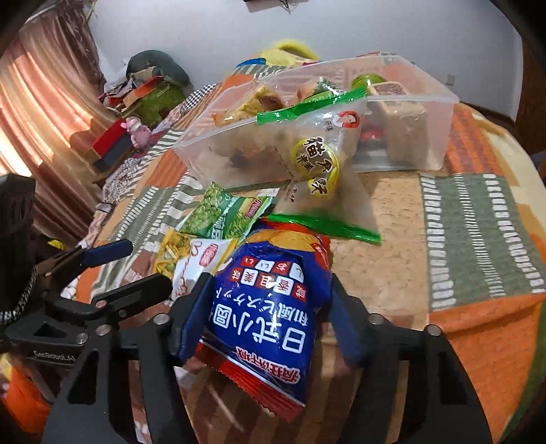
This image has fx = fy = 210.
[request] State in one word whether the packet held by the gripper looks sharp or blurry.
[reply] Sharp
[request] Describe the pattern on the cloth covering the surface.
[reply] The cloth has a patchwork of orange, tan and grey-green sections with striped and dashed bands.
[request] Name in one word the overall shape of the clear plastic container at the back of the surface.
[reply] Rectangular
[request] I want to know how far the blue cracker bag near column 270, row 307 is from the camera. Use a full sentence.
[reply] In this image, the depth of the blue cracker bag near column 270, row 307 is roughly 7.9 cm.
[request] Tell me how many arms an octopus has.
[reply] An octopus has eight arms.
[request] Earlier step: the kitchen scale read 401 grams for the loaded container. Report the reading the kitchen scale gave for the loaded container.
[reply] The kitchen scale read 401 grams.
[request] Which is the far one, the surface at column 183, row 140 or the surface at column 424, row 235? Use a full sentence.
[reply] Comparing the surface at column 424, row 235 and the surface at column 183, row 140, the more distant object is the surface at column 183, row 140.
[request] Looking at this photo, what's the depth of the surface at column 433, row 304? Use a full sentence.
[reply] The scene depth at the surface at column 433, row 304 is 8.0 cm.
